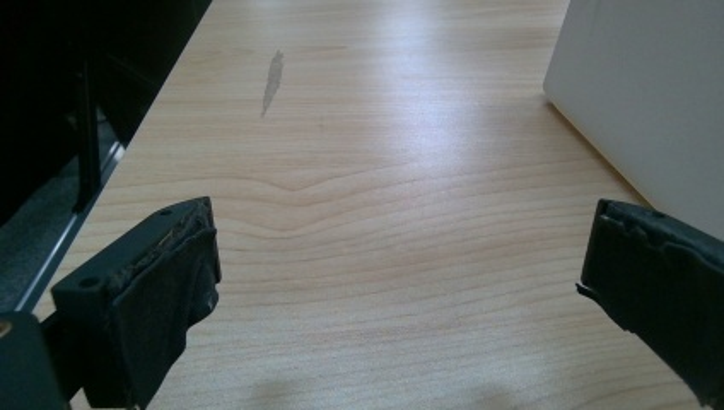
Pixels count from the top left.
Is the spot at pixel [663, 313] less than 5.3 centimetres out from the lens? no
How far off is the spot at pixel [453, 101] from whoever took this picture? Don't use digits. twenty-three centimetres
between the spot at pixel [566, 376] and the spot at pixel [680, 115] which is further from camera the spot at pixel [680, 115]
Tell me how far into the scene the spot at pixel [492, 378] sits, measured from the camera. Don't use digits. twelve centimetres
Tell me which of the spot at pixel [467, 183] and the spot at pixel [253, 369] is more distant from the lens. the spot at pixel [467, 183]
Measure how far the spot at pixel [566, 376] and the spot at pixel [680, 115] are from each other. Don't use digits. eleven centimetres
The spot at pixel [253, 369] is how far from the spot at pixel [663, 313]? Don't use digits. eleven centimetres
